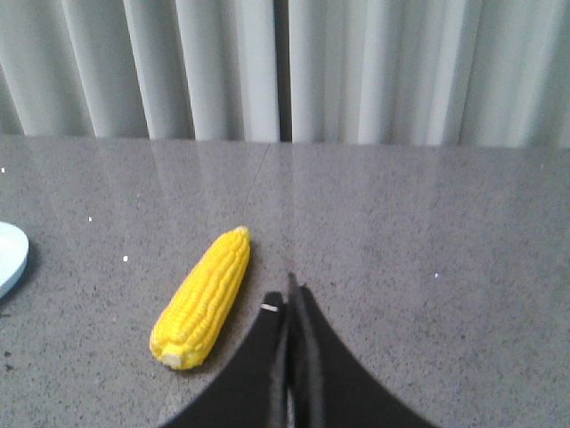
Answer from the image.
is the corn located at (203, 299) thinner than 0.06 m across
Yes
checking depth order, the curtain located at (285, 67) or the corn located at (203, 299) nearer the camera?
The corn
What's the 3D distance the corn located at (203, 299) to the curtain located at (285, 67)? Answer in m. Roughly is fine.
0.48 m
